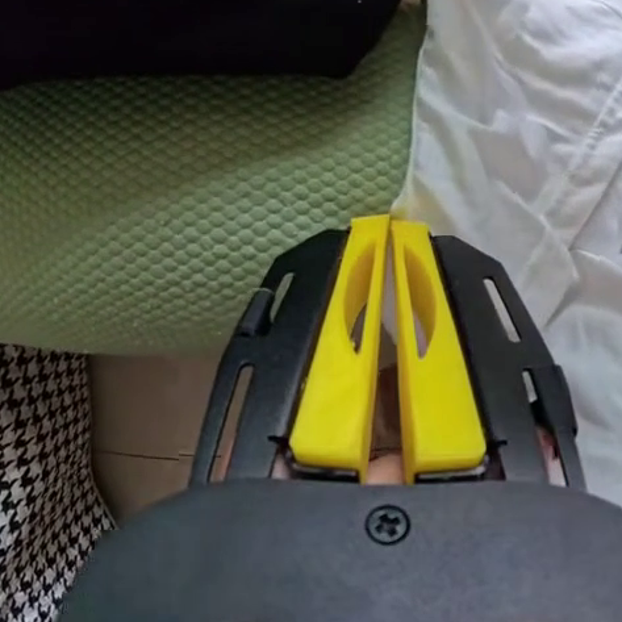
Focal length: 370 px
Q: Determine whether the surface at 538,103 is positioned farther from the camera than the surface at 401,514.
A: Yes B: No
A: A
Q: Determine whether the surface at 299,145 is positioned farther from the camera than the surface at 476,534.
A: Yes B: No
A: A
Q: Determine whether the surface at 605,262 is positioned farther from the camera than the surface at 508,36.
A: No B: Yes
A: B
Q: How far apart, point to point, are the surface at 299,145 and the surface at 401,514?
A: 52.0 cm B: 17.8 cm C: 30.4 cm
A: B
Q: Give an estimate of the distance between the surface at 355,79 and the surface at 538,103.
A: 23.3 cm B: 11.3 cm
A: B
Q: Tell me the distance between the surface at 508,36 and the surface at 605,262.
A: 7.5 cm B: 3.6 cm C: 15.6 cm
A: C
